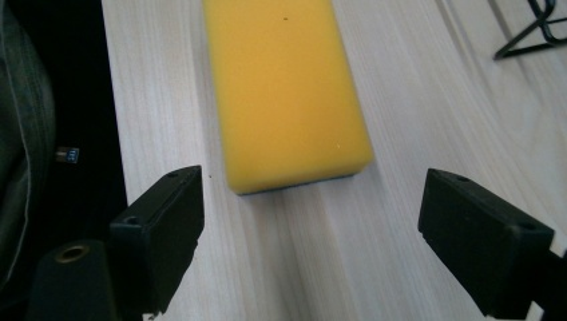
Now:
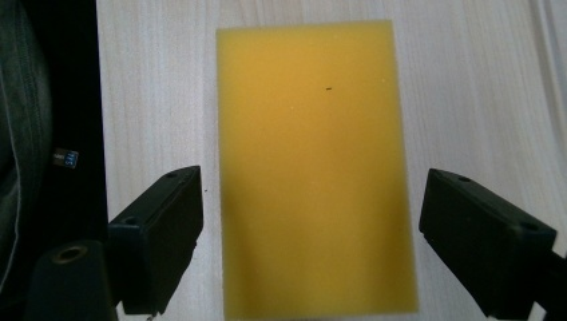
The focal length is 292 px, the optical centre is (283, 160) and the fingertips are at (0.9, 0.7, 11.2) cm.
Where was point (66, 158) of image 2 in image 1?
[67, 155]
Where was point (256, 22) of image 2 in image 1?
out of view
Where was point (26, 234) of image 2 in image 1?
[34, 219]
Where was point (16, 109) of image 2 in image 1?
[24, 108]
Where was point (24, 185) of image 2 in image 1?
[34, 173]
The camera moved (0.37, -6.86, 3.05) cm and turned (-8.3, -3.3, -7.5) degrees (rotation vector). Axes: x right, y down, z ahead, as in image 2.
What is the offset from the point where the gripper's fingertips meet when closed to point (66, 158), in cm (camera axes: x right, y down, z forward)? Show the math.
Same point in image 1: (67, 155)
Lens distortion: small
Corrected for the turn = (67, 155) rotated by (8.3, 3.3, 7.5) degrees = (93, 87)
Shift in y = 87 - 158 = -71 px
Pixels from centre = 87 - 160 = -73 px
Depth = (focal length * move down - pixels from centre * move ahead) / shift = (292 * (-6.86) - (-73) * 3.05) / (-71) = (-2003.12 - (-222.65)) / (-71) = -1780.47 / (-71) = 25.1 cm
Right of the camera ≈ -18.9 cm
Down from the camera ≈ -0.1 cm
From the fingertips = (right, down, depth) - fingertips = (-18.9, -0.1, 25.1) - (0.9, 0.7, 11.2) = (-19.8, -0.8, 13.9) cm
Is that point where the fingertips would close? no
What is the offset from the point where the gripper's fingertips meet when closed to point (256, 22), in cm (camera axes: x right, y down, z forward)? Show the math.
Same point in image 1: out of view, so can't triangulate
Estimated depth ≈ 14.8 cm
Right of the camera = (x - centre x) * depth / focal length = (256 - 283) * 14.8 / 292 = -1.4 cm
Down from the camera = (y - centre y) * depth / focal length = (22 - 160) * 14.8 / 292 = -7.0 cm
From the fingertips = (right, down, depth) - fingertips = (-1.4, -7.0, 14.8) - (0.9, 0.7, 11.2) = (-2.3, -7.7, 3.6) cm
Is that point where the fingertips would close? no
